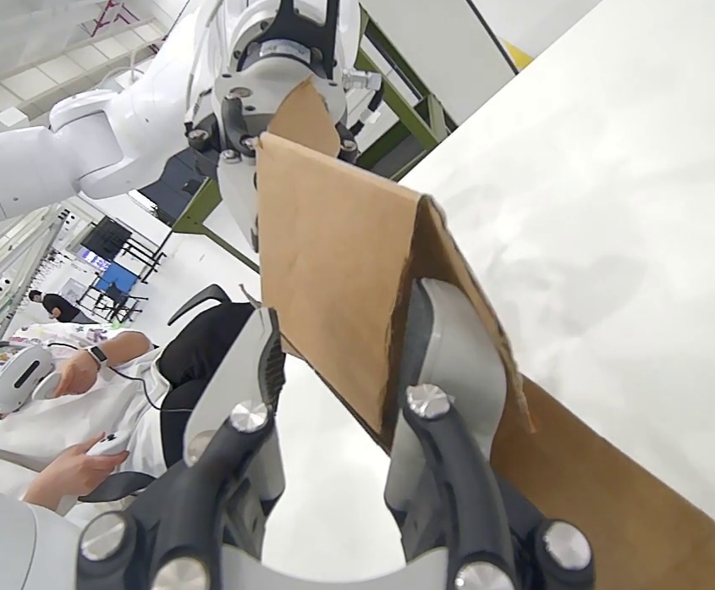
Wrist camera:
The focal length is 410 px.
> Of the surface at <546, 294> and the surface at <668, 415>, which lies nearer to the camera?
It looks like the surface at <668, 415> is nearer.
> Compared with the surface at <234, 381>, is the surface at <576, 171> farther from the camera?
yes
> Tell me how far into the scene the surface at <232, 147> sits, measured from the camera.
Approximately 0.204 m.
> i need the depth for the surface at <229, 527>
The surface at <229, 527> sits about 0.066 m away.
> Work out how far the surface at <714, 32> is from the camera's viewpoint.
About 0.289 m from the camera.
